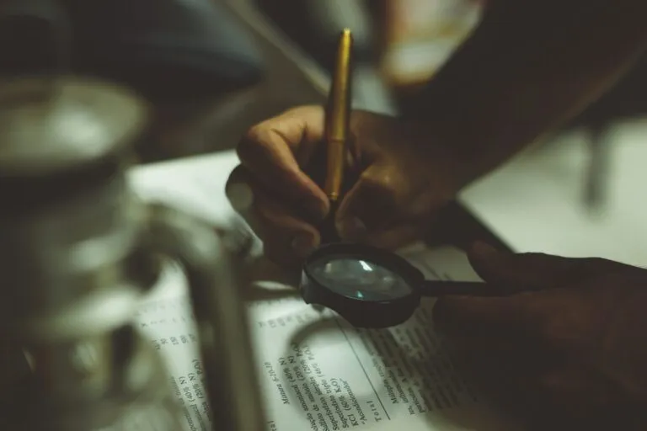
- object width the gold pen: 1.2 centimeters.
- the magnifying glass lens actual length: 5.1 centimeters.
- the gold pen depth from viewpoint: 59.1 centimeters.
